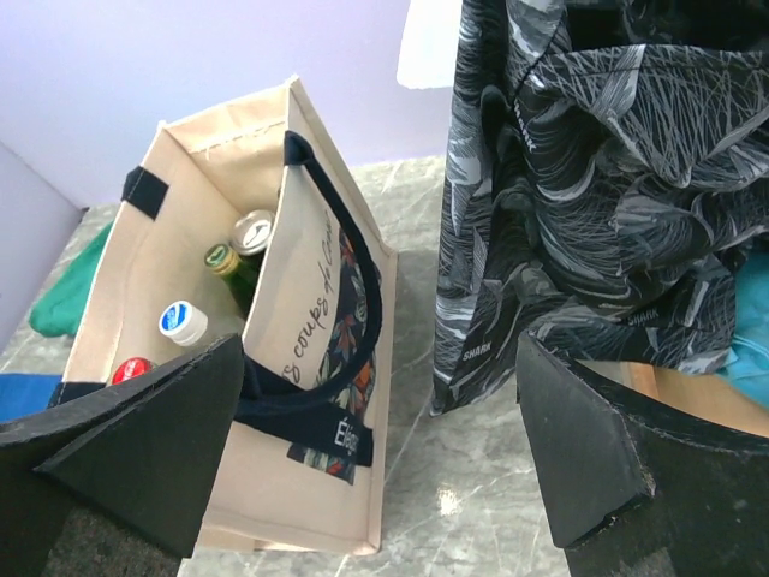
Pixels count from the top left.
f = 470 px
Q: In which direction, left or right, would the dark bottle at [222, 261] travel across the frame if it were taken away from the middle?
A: left
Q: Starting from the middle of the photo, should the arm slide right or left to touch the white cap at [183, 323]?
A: left
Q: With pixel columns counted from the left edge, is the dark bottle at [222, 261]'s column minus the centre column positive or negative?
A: negative
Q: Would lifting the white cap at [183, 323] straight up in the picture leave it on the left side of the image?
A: yes
